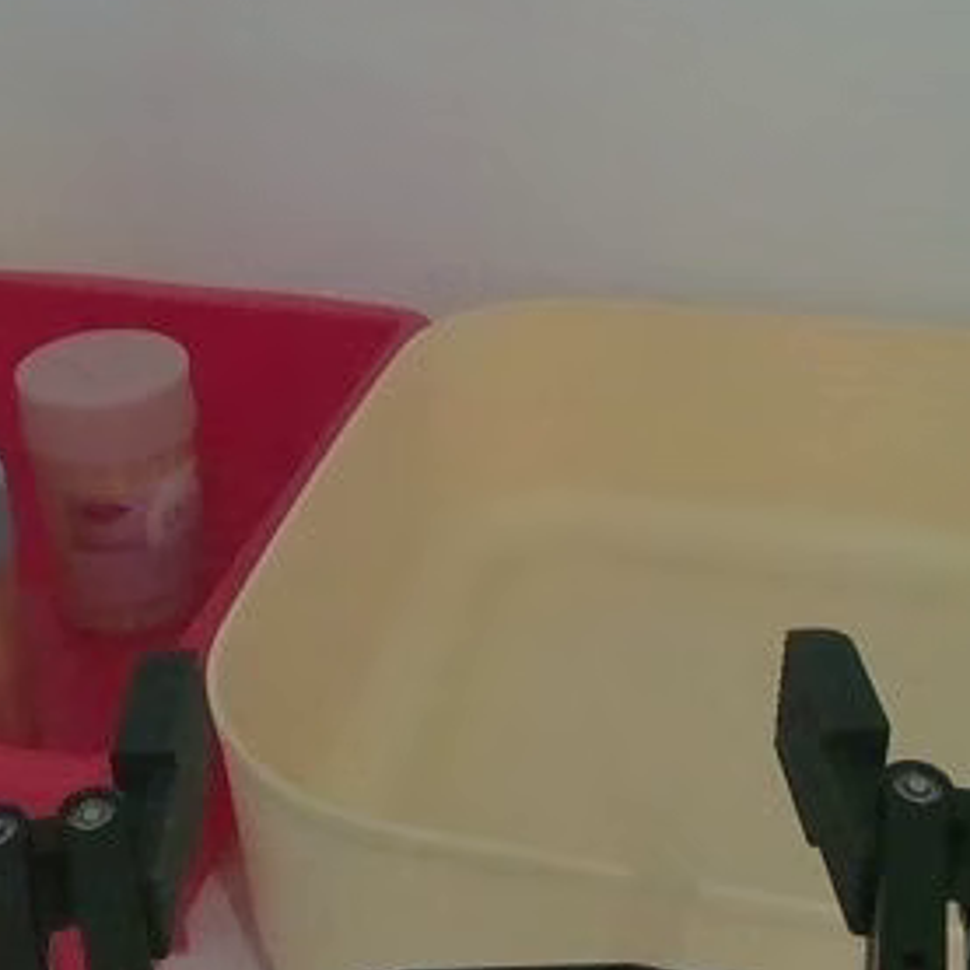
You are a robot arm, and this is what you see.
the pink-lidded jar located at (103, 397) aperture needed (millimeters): 43
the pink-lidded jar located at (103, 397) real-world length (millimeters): 88
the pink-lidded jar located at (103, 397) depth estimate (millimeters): 372
